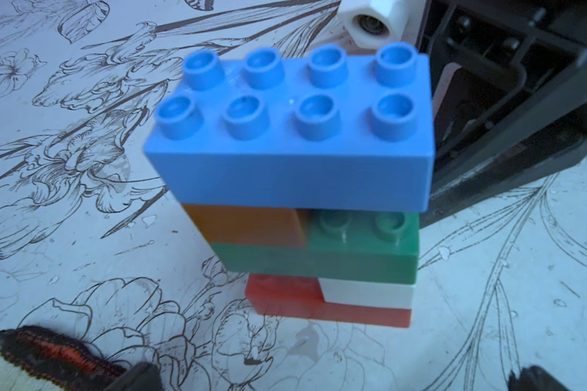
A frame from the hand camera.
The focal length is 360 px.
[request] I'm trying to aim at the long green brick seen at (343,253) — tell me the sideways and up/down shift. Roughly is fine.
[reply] 0 centimeters right / 2 centimeters up
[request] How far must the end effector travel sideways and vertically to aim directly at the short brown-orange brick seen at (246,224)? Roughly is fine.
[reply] 3 centimeters left / 3 centimeters up
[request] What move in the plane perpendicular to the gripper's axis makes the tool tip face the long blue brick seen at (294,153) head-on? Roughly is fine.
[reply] 1 centimeter left / 6 centimeters up
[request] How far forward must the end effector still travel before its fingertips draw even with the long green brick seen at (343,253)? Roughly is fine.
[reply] About 2 centimeters
